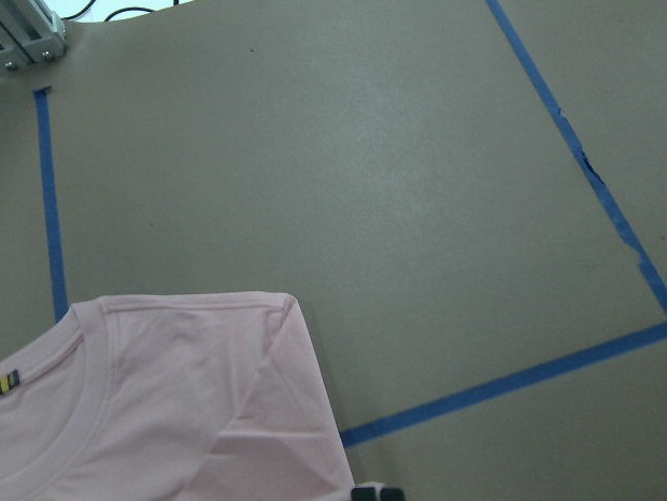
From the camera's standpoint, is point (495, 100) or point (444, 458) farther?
point (495, 100)

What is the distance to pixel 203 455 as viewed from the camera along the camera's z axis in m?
0.311

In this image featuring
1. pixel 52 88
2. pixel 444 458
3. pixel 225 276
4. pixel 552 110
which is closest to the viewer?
pixel 444 458

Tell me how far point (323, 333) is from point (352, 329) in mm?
20

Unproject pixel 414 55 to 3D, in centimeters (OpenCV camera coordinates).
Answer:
(6.9, -16.5, 42.1)

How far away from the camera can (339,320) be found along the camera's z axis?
0.340 meters

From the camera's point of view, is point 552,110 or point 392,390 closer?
point 392,390

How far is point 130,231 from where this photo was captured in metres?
0.376

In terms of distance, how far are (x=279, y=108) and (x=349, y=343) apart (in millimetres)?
203

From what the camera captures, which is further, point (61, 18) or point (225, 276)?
point (61, 18)

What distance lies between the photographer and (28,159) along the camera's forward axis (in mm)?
406

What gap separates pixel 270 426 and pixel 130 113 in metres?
0.280

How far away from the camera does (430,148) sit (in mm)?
386

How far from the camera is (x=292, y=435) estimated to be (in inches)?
12.28

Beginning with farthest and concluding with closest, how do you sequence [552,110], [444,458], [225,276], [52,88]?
[52,88] > [552,110] > [225,276] > [444,458]

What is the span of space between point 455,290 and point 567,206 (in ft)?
0.347

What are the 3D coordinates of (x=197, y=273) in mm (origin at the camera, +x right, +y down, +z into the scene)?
(-98, 16, 360)

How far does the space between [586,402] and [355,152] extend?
236 millimetres

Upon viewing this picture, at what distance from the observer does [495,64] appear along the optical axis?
412 mm

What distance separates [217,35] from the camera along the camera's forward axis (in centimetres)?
44.4

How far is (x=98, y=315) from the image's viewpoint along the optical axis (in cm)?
35.2

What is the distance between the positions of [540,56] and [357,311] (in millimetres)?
266

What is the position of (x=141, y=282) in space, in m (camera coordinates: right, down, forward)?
(-0.139, 0.023, 0.360)
